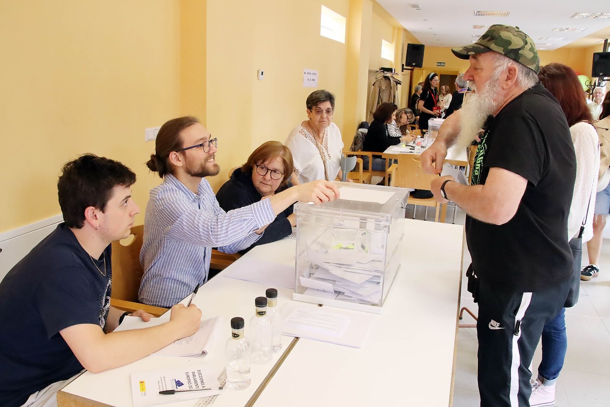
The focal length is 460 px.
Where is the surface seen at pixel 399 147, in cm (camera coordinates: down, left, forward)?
(-77, -131, 631)

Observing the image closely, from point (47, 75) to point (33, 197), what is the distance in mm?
572

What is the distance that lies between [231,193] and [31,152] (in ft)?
3.35

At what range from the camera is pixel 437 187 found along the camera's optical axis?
5.96ft

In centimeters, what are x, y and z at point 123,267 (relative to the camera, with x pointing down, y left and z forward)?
(28, 80, 202)

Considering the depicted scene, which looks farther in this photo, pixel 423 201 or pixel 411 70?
pixel 411 70

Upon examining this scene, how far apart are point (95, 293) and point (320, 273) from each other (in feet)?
2.47

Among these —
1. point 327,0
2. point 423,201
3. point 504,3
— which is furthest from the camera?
point 504,3

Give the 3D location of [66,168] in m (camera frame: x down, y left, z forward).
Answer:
(-0.11, 0.75, 1.44)

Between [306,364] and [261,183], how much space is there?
1541 millimetres

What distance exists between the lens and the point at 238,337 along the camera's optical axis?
44.2 inches

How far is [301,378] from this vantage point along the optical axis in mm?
1217

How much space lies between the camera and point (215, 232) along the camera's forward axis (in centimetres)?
168

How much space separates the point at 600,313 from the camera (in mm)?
3398

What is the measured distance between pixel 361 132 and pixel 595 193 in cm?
480

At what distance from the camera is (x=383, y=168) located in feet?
20.1

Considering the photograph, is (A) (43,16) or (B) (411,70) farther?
(B) (411,70)

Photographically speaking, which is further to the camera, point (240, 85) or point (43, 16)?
point (240, 85)

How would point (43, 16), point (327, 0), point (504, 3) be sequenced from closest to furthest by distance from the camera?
point (43, 16) → point (327, 0) → point (504, 3)

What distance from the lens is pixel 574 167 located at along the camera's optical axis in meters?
1.57

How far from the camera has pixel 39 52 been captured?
6.86 feet

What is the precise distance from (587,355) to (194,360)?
2631mm

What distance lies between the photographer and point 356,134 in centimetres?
740
